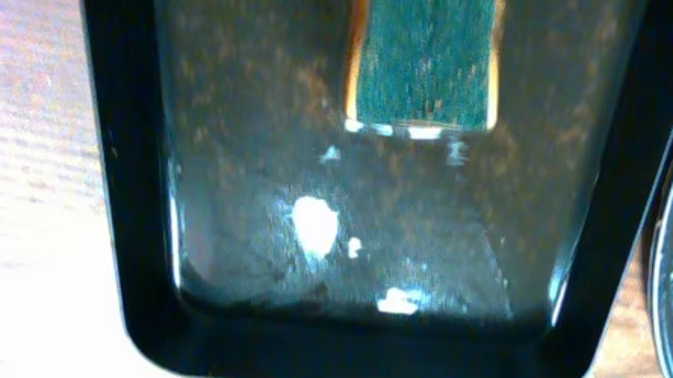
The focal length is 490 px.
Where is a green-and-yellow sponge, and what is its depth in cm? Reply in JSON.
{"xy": [424, 47], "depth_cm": 15.9}
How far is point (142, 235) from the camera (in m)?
0.19
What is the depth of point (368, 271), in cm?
22.2
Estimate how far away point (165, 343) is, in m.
0.20
